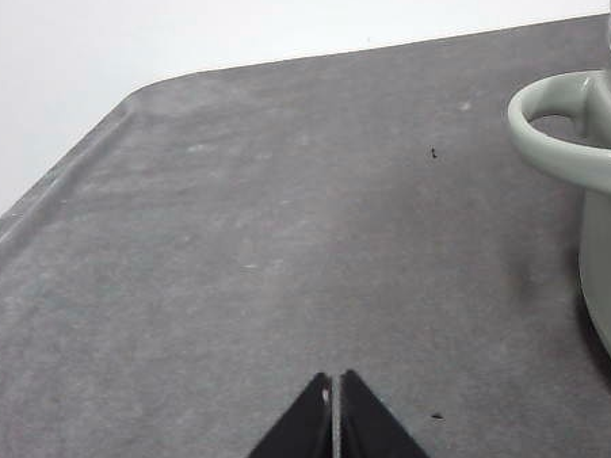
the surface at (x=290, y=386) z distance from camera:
0.29 m
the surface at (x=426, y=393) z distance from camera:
0.27 m
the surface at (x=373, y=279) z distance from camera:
0.35 m
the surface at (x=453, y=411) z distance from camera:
0.26 m
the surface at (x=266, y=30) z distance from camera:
0.74 m
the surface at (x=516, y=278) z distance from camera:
0.33 m
